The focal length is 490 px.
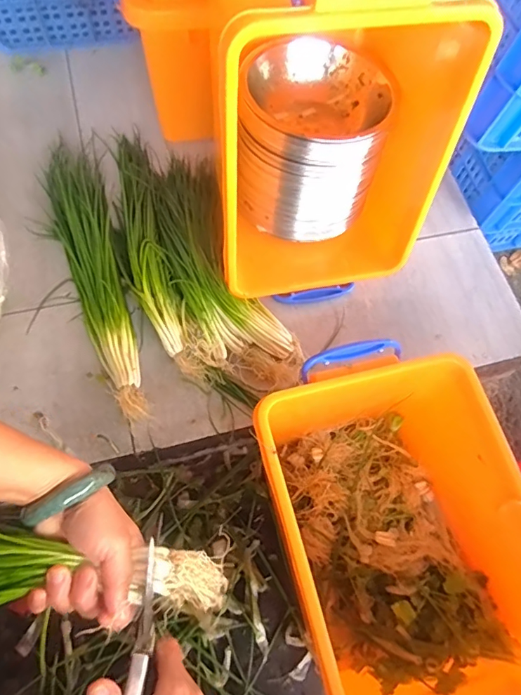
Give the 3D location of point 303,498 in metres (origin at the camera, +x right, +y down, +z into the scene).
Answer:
(0.060, 0.212, 0.680)

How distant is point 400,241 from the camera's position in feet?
2.21

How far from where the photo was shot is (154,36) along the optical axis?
2.048 feet

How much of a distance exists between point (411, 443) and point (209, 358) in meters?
0.32

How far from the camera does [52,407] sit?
631 mm

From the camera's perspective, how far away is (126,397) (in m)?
0.60

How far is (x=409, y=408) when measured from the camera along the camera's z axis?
2.263 feet

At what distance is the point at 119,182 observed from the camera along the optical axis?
74.3 cm

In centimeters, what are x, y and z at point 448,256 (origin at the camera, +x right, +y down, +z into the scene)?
(29.5, -14.3, 76.2)

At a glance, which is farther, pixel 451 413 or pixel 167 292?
pixel 167 292

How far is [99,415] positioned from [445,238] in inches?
23.08

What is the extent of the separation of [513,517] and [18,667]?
627 mm

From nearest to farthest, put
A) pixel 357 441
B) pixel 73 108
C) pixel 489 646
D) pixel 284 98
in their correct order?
pixel 489 646 → pixel 284 98 → pixel 357 441 → pixel 73 108

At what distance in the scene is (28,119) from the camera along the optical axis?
80.6 cm

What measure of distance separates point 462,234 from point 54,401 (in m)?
0.66

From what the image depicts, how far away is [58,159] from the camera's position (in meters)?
0.75

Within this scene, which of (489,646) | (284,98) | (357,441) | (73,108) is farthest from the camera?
(73,108)

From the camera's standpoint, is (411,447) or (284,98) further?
(411,447)

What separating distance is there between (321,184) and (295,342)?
0.21m

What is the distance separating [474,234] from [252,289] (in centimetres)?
38.9

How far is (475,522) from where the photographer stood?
0.59m

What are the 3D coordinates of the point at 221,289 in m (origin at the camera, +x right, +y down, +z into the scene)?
(-0.053, -0.079, 0.659)

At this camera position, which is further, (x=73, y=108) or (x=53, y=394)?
(x=73, y=108)
